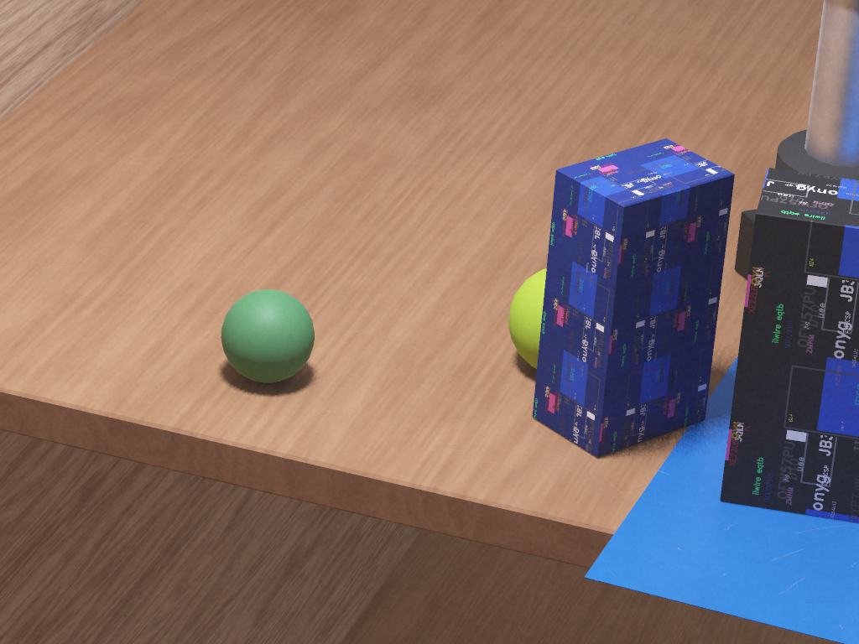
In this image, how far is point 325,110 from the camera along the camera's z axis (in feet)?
8.441

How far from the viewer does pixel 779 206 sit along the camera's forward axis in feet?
6.628

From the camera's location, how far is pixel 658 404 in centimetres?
215.0

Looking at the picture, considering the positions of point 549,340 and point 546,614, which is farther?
point 546,614

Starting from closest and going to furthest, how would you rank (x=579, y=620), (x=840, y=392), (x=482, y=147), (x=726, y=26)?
(x=840, y=392) → (x=482, y=147) → (x=726, y=26) → (x=579, y=620)

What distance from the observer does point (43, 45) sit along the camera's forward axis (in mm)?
2559

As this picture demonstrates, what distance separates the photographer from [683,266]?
2.113 m

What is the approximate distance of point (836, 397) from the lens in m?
2.051

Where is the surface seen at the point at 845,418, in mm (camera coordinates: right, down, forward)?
(242, 56, 2056)

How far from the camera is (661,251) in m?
2.095

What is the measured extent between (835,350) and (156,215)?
557 mm

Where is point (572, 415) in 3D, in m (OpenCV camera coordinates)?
(0.087, 0.057, 2.141)

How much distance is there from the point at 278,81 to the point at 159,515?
55.0 cm

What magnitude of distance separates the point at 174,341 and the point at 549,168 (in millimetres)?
392

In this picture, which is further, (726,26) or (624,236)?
(726,26)

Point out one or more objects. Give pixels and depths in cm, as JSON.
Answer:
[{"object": "box", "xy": [632, 295], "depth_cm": 209.3}]

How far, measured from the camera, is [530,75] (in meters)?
2.658

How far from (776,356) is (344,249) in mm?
417
